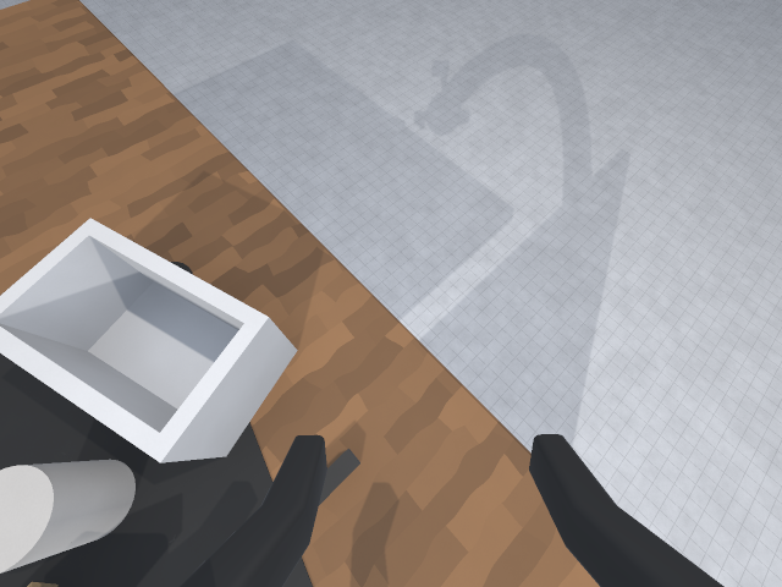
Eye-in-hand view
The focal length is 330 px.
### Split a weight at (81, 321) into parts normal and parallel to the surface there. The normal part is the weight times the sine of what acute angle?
About 0 degrees.

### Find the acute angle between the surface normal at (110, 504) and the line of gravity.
About 90 degrees.

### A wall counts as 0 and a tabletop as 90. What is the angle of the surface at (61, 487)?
About 0 degrees.

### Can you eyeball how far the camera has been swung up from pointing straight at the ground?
About 24 degrees.

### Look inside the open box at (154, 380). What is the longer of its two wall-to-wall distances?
About 99 millimeters.

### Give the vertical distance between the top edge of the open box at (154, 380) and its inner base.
About 54 millimeters.

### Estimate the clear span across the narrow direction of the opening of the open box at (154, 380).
About 53 millimeters.

